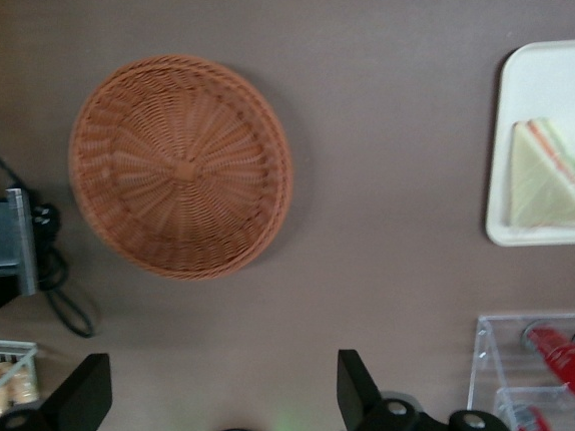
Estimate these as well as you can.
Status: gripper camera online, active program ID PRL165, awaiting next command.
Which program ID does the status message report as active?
The active program ID is PRL165.
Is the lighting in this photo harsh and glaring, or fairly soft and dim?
The lighting is fairly soft and dim.
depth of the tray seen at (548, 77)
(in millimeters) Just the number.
500
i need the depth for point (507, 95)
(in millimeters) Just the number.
507
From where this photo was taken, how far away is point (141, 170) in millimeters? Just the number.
543
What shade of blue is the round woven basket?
The round woven basket isn't blue; it is an orange-brown colour.
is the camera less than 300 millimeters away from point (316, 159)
No.
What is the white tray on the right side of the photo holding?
A triangular sandwich
